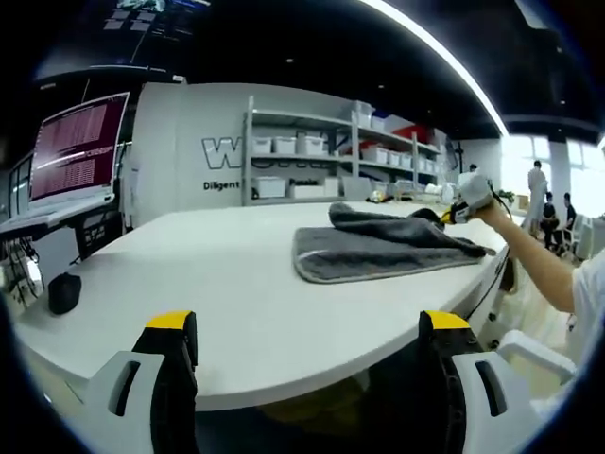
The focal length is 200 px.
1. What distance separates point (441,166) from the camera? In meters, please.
3.776 m from the camera.
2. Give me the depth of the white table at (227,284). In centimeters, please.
Roughly 24.1 cm from the viewpoint.
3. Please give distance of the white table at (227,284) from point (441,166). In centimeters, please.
Around 504.1 cm.
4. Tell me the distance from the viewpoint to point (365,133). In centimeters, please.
It's 305.0 cm away.
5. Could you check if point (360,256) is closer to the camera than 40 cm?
Yes
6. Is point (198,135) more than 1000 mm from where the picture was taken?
Yes
